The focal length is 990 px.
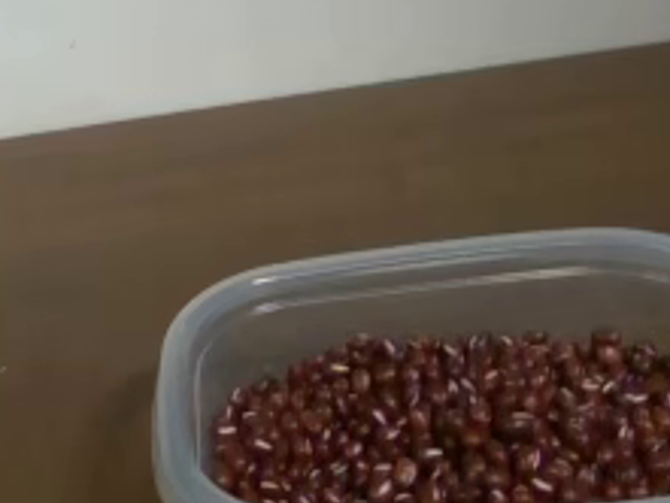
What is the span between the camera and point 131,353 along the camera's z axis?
39.6 cm

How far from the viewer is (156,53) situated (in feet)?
1.925

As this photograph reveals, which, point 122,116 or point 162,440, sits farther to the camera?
point 122,116

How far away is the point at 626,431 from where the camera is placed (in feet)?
0.915

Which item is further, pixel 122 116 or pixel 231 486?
pixel 122 116

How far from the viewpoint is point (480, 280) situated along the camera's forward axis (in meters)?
0.311

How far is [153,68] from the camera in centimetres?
59.2

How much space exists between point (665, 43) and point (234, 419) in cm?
43.8

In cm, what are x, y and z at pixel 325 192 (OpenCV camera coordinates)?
(-0.7, -2.9, 50.5)

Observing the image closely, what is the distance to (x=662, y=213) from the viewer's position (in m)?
0.467

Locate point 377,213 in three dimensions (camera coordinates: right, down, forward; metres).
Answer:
(0.017, -0.017, 0.483)

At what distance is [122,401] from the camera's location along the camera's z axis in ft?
1.218

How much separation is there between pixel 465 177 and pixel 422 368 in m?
0.222

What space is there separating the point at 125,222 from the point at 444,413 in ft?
0.838

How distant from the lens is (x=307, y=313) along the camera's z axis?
1.000 ft

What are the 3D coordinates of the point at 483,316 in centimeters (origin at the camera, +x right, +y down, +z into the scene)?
(4.2, 2.0, 31.4)

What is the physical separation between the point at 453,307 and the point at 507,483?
69mm

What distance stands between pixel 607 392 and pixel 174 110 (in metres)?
0.381

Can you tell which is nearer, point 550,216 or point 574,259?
point 574,259

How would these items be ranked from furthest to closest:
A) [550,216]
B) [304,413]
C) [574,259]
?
1. [550,216]
2. [574,259]
3. [304,413]

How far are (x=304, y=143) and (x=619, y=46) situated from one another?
20.4cm

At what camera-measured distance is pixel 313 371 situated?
0.303 metres

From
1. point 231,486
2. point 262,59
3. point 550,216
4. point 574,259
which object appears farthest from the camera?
point 262,59
